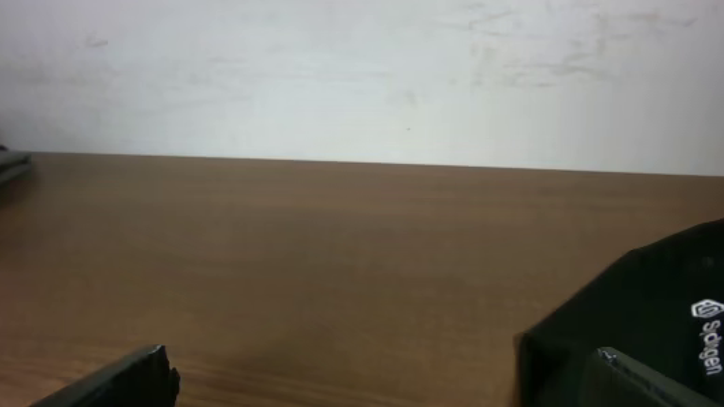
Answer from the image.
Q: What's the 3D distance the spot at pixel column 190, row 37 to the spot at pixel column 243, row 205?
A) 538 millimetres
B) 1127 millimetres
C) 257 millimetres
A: C
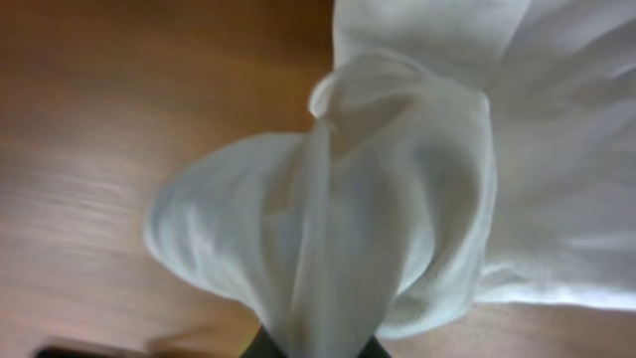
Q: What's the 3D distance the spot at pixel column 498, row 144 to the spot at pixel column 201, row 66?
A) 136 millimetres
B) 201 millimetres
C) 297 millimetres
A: B
